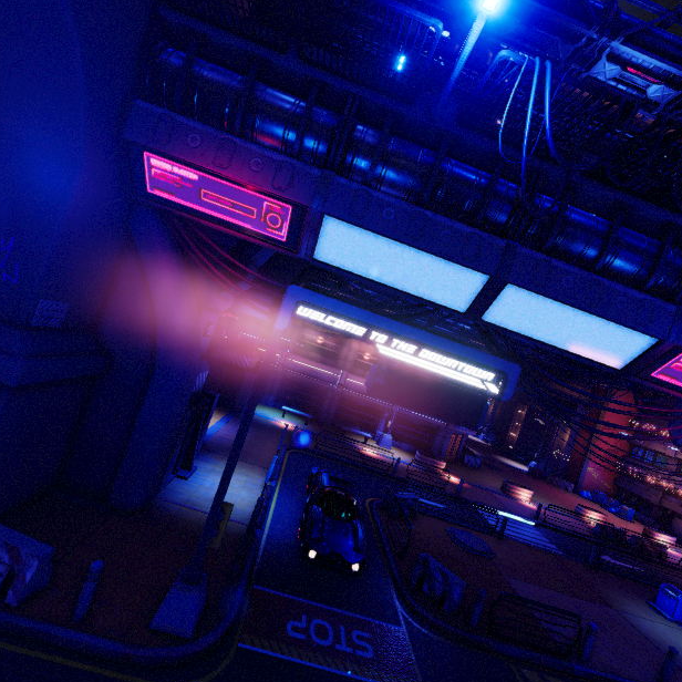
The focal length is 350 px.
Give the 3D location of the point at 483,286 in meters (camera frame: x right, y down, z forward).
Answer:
(3.79, -1.46, 9.39)

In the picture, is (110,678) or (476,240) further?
(476,240)

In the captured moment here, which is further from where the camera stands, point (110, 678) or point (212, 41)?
point (212, 41)

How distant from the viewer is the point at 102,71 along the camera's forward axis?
7491mm

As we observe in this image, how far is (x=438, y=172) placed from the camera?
9.09 metres

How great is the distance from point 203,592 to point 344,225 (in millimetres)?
8879

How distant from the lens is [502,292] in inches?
371

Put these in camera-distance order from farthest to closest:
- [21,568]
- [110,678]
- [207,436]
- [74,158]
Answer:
[207,436] > [74,158] > [21,568] > [110,678]

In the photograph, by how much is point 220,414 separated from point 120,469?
12330 millimetres

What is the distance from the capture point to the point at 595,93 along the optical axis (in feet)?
22.1

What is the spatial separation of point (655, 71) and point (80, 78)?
21087 millimetres

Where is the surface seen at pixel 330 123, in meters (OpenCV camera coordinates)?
(-0.26, -5.45, 8.91)

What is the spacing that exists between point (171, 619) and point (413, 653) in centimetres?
586

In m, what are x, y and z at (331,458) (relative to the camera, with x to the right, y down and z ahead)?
(-0.56, 7.16, 21.49)

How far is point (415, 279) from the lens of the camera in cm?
965

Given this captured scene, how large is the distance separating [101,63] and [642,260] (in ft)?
45.0

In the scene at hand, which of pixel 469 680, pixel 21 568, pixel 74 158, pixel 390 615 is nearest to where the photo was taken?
pixel 21 568

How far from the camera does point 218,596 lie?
26.8 ft

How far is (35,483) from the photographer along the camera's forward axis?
30.2 ft

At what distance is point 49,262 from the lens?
7.82 m

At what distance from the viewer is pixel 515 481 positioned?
32.9 meters

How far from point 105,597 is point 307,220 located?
9.30 m

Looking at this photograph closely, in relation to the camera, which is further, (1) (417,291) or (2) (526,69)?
(1) (417,291)
